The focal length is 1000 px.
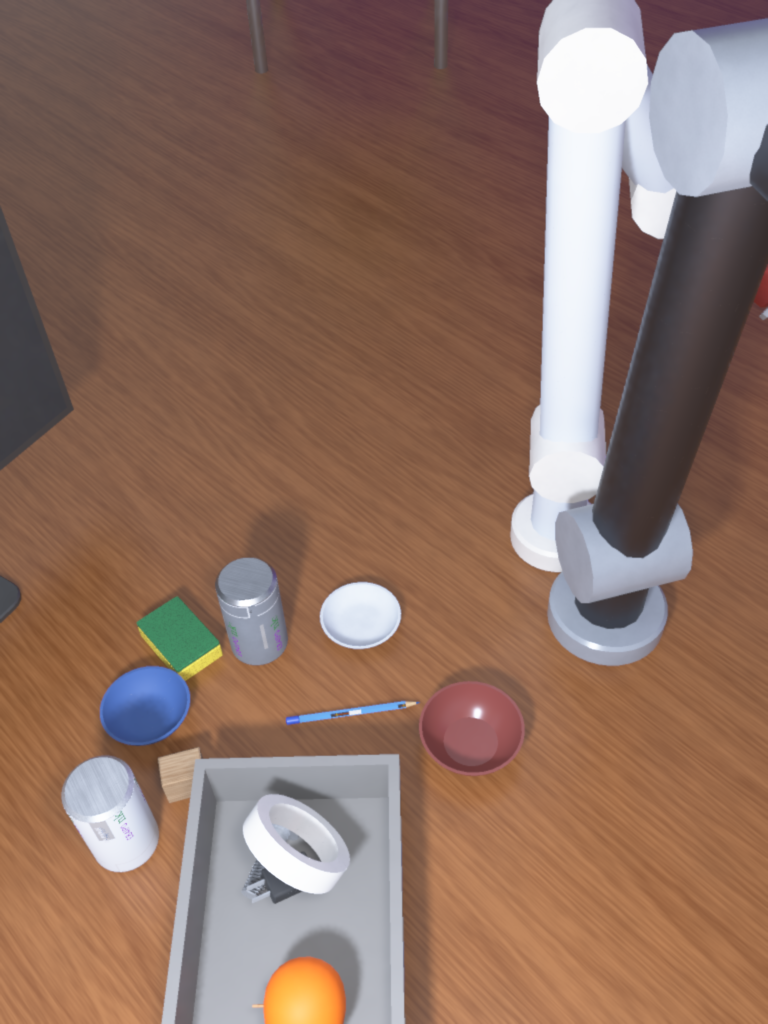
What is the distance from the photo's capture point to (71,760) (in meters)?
1.068

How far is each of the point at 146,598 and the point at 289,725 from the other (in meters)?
0.254

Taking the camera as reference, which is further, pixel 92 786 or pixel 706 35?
pixel 92 786

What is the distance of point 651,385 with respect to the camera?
0.830 meters

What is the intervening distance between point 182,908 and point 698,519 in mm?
767

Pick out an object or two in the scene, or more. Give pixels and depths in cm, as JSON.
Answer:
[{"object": "bowl", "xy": [471, 728], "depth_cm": 107.3}]

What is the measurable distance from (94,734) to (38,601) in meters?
0.209

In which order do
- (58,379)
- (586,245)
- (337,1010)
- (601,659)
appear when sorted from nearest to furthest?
1. (337,1010)
2. (586,245)
3. (601,659)
4. (58,379)

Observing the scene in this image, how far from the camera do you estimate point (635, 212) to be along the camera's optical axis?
3.215 ft

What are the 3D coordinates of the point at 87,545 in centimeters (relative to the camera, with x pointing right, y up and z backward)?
(-37.5, -4.2, -126.6)

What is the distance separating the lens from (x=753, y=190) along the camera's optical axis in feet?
2.176

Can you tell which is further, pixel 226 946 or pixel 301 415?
pixel 301 415

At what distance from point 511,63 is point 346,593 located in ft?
4.672

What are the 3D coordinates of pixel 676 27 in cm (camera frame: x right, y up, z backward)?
(64.2, 106.3, -219.3)

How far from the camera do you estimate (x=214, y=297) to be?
160.1 cm

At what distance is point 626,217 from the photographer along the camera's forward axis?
1712mm

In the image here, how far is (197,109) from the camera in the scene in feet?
6.622

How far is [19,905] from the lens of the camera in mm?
967
